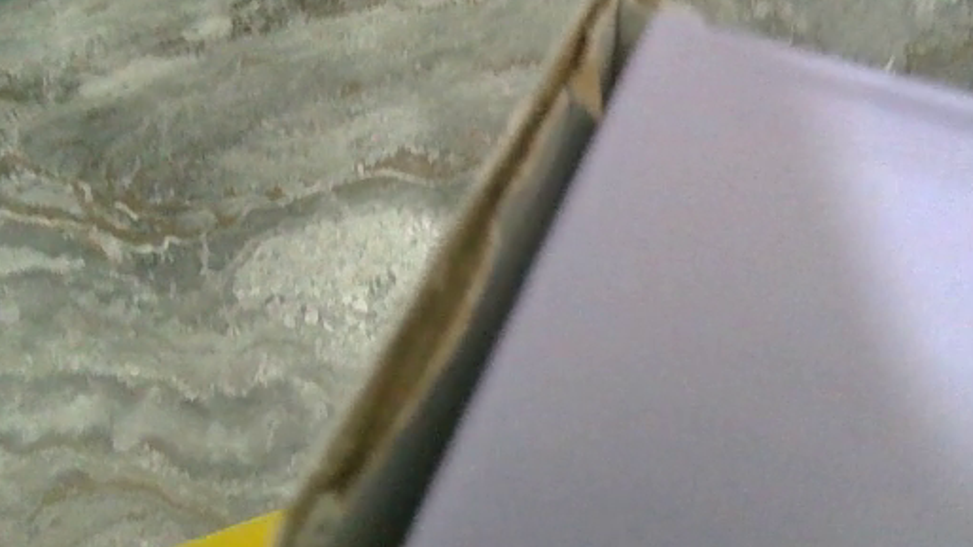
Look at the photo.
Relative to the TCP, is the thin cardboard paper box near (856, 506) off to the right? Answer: yes
